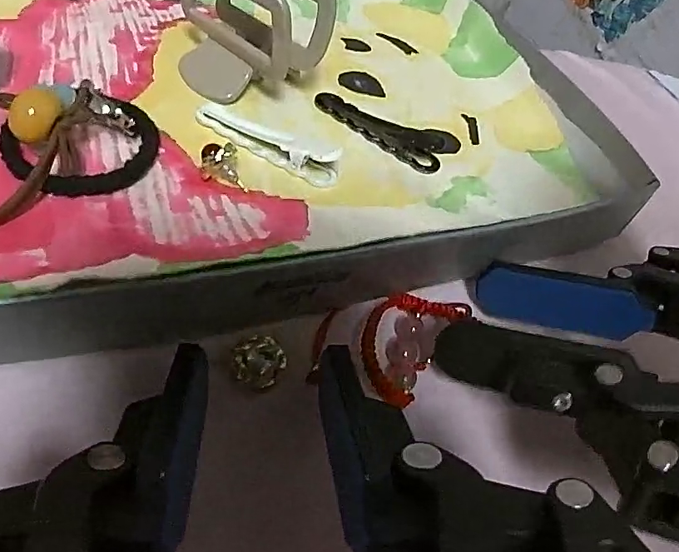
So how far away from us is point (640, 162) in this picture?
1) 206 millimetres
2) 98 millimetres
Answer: 1)
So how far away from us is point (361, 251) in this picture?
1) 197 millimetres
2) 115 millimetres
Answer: 2)
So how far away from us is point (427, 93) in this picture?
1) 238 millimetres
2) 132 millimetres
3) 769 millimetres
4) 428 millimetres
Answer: 1)
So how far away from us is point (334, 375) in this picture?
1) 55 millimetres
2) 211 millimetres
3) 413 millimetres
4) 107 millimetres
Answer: 4)
